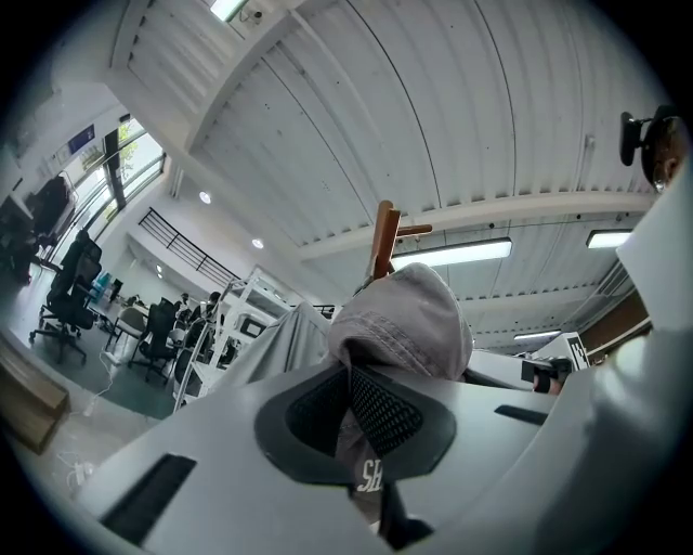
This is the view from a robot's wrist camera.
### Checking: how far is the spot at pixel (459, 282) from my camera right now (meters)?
2.27 meters.

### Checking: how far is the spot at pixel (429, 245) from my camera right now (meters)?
1.84 meters.

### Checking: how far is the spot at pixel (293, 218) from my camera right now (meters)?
1.96 meters.

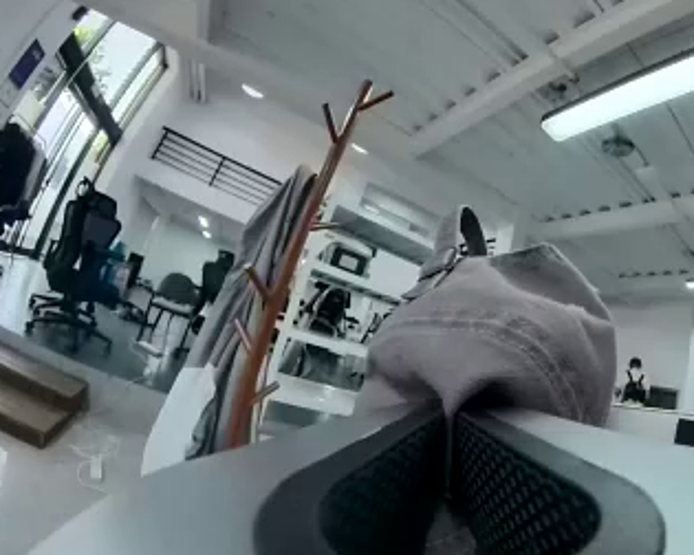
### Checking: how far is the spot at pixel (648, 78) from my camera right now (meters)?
0.93 meters.

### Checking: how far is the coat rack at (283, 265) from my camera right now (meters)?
0.71 meters.

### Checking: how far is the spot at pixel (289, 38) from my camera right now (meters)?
2.18 meters.

